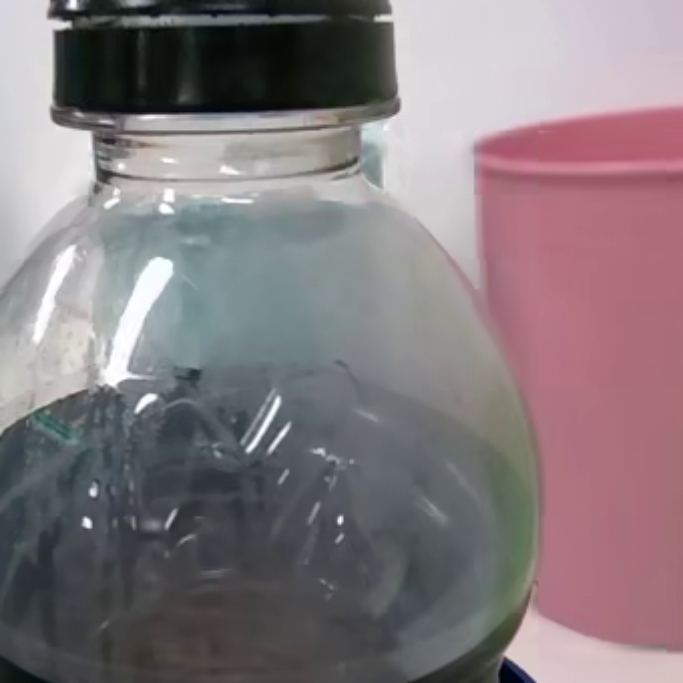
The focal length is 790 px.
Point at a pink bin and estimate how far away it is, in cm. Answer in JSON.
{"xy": [609, 278], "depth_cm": 29.8}
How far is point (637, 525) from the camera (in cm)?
33.5
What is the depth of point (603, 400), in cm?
32.0
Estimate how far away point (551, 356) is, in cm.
33.0
